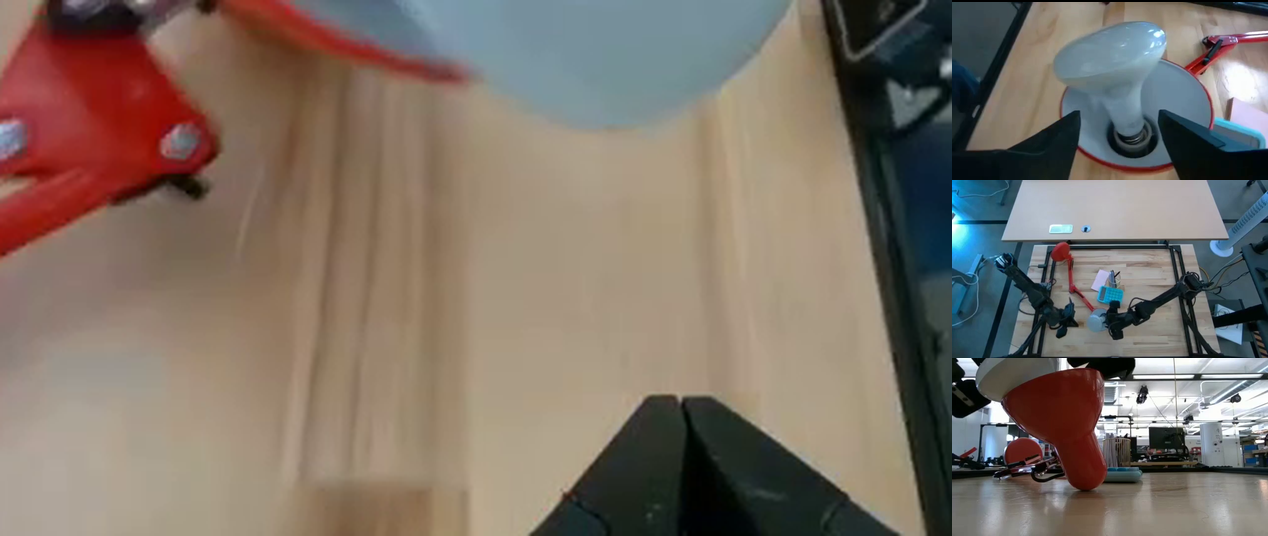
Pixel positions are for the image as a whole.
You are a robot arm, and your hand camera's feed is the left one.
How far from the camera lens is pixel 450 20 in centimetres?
11.6

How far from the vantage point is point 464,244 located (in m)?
0.24

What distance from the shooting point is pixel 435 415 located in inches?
8.53

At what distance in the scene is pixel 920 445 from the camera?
252 millimetres

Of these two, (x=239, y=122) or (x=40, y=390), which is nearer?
(x=40, y=390)

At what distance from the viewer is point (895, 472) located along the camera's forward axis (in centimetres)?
24.6

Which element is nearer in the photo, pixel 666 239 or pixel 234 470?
pixel 234 470

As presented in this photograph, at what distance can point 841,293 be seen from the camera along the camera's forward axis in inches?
10.63

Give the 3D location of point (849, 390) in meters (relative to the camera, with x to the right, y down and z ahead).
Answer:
(0.126, 0.041, 0.254)

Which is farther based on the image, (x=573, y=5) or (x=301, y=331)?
(x=301, y=331)

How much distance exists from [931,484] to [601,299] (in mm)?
131

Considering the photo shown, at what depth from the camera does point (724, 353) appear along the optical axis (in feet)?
0.81

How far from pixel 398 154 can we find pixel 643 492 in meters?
0.19

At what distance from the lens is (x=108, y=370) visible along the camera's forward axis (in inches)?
7.99

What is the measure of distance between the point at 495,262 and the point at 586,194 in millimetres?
41

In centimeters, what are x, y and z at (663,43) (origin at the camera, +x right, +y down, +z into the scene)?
(3.0, -3.6, 12.5)

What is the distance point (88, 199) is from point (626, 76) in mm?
123
